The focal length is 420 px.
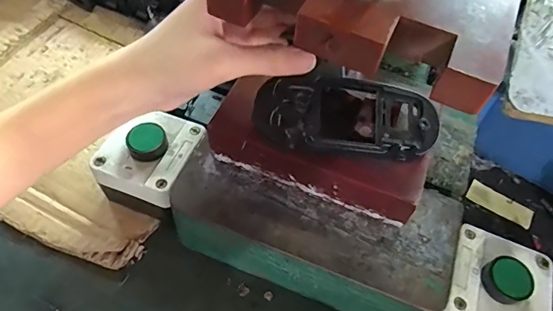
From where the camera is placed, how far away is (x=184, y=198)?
11.55 inches

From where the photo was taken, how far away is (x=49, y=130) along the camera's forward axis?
24.0cm

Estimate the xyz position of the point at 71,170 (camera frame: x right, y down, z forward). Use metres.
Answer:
(-0.177, 0.013, 0.363)

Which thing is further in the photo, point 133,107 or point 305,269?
point 305,269

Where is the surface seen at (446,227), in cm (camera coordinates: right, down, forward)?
(11.6, 4.9, 29.1)

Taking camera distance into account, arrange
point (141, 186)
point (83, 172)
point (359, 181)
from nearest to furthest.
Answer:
1. point (359, 181)
2. point (141, 186)
3. point (83, 172)

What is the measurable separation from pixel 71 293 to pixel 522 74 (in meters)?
0.348

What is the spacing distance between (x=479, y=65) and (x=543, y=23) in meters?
0.153

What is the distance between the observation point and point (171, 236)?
0.340m

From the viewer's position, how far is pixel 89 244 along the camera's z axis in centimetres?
32.5

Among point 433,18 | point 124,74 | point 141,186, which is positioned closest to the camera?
point 433,18

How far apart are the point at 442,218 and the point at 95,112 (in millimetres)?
236

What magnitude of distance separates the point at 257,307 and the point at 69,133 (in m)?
0.180

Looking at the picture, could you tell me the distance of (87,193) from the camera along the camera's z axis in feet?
1.151

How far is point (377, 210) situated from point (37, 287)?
25.2 cm

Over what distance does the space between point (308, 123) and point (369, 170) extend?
0.166ft

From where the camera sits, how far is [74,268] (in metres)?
0.320

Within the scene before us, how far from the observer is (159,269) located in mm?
326

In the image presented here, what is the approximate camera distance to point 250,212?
0.941ft

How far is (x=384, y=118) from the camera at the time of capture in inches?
10.52

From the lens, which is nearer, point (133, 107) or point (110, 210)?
point (133, 107)

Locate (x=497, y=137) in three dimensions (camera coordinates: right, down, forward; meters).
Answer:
(0.197, -0.016, 0.378)

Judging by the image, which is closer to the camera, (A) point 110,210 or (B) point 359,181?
(B) point 359,181
